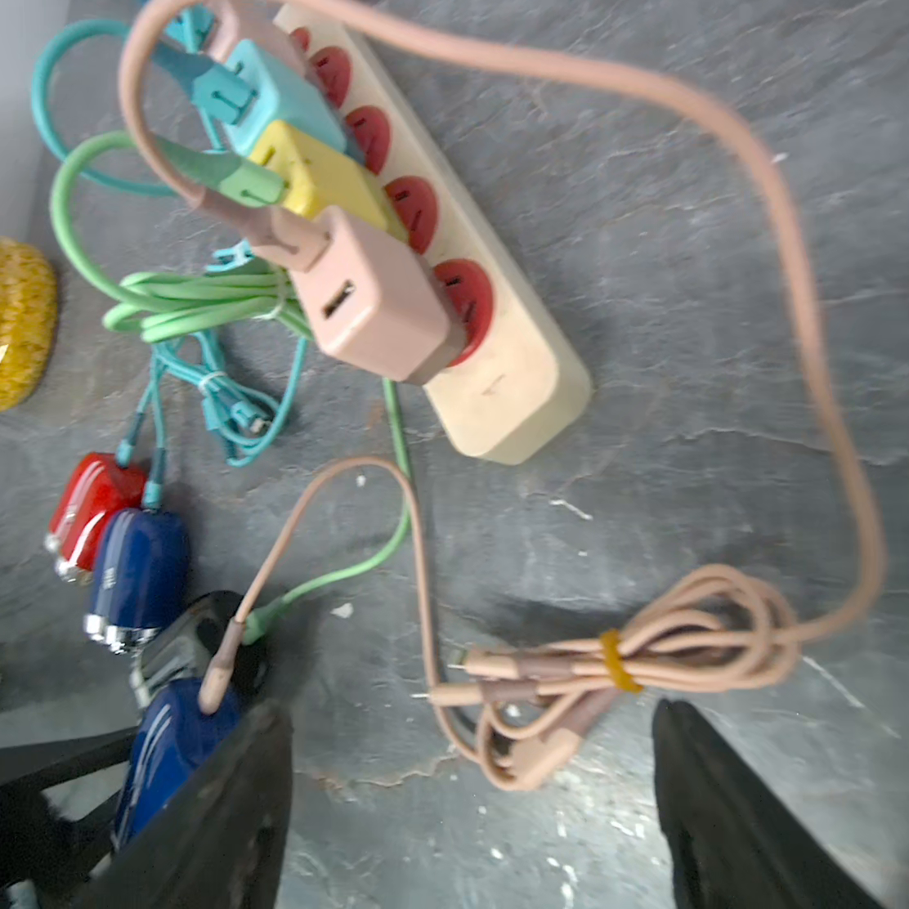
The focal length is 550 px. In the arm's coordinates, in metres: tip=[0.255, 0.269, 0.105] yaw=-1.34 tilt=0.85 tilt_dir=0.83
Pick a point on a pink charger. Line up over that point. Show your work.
Pink charger: at (377, 302)
Going straight down, the gripper lands at: (624, 653)
Offset right in the picture ≈ -0.041 m
Offset up in the picture ≈ 0.088 m
Picture right, in the arm's axes = (cos(yaw), sin(yaw)) = (cos(-1.34), sin(-1.34)) = (0.229, -0.973)
Picture up, in the arm's axes = (-sin(yaw), cos(yaw)) = (0.973, 0.229)
Move = offset right * picture right + offset up * picture up = -0.041 * (0.229, -0.973) + 0.088 * (0.973, 0.229) = (0.076, 0.060) m
Target = tip + move = (0.255, 0.269) + (0.076, 0.060) = (0.331, 0.329) m
Length of the move = sqrt(0.076^2 + 0.060^2) = 0.097 m
Already lined up (within 0.02 m)? 0.097 >= 0.02, so no
